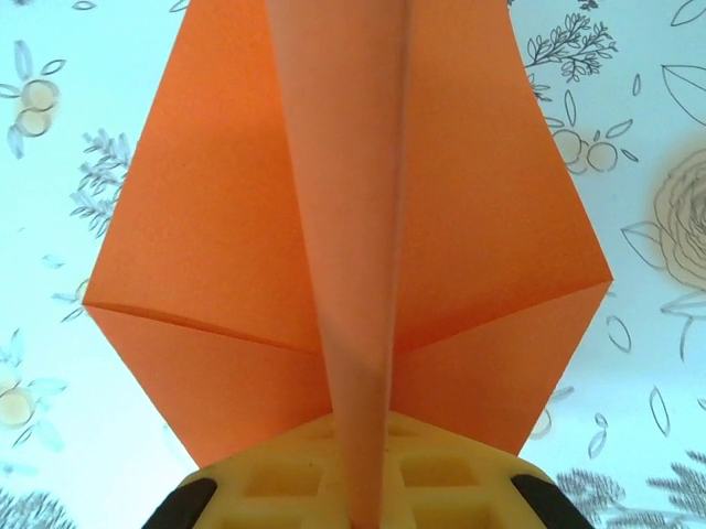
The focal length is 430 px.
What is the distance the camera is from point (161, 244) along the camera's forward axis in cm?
8.2

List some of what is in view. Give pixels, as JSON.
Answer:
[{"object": "paper plane", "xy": [353, 220]}]

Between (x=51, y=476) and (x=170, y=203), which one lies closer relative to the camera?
(x=170, y=203)

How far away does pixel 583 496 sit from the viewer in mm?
121

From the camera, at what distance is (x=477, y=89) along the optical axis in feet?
0.267

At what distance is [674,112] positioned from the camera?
0.387ft

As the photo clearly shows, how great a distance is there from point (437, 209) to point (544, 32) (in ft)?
0.251

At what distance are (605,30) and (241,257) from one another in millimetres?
117

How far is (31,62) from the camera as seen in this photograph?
12.3 cm

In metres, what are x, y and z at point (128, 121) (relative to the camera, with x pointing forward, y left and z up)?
(0.123, 0.065, 0.041)

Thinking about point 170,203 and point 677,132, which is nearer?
point 170,203

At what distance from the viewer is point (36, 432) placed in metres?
0.126

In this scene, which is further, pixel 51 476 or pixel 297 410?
pixel 51 476

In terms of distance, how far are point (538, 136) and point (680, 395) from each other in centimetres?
9.1

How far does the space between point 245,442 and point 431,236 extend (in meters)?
0.057

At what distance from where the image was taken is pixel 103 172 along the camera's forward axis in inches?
4.85

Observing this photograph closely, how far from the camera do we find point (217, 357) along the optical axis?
0.265ft

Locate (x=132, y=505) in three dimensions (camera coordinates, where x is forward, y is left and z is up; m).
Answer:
(0.125, 0.066, -0.071)
